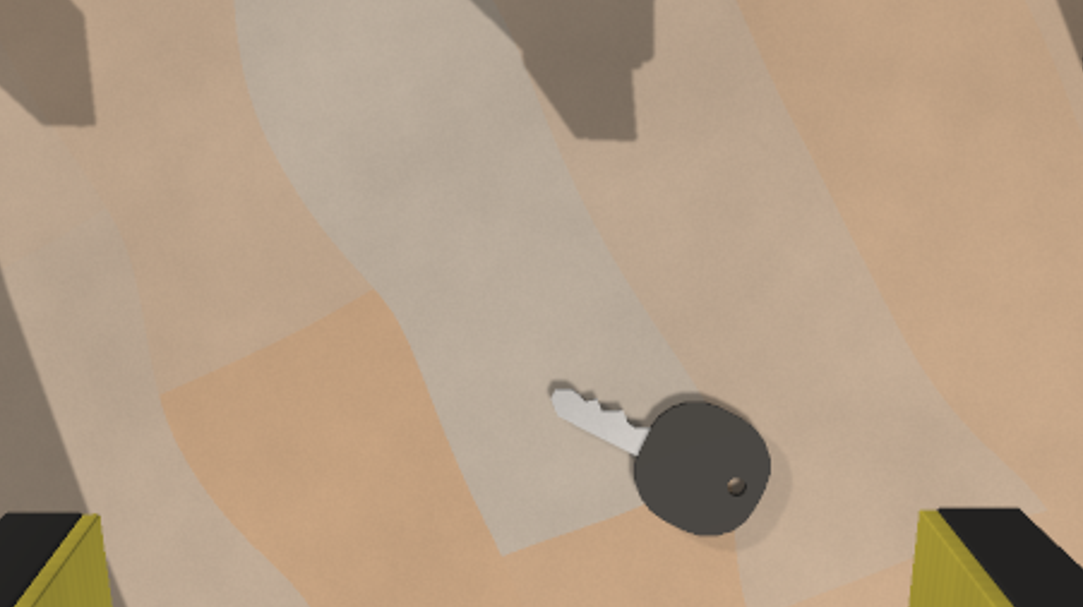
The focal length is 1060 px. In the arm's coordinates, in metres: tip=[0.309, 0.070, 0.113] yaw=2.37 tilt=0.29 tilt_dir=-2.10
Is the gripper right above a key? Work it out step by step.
Key: at (683, 459)
Going straight down, the gripper lands at: (540, 433)
Gap right in the image ≈ 0.032 m
Gap up in the image ≈ -0.005 m
Image right, in the arm's axes = (cos(yaw), sin(yaw)) = (cos(2.37), sin(2.37)) = (-0.717, 0.697)
Image up, in the arm's axes = (-sin(yaw), cos(yaw)) = (-0.697, -0.717)
Move = gap right · image right + gap up · image up = 0.032 · (-0.717, 0.697) + (-0.005) · (-0.697, -0.717) = (-0.019, 0.026) m
Goal = tip + move = (0.309, 0.070) + (-0.019, 0.026) = (0.290, 0.096) m
Length of the move = √((-0.019)² + 0.026²) = 0.032 m
Lined up (within 0.02 m)? 0.032 ≥ 0.02, so no
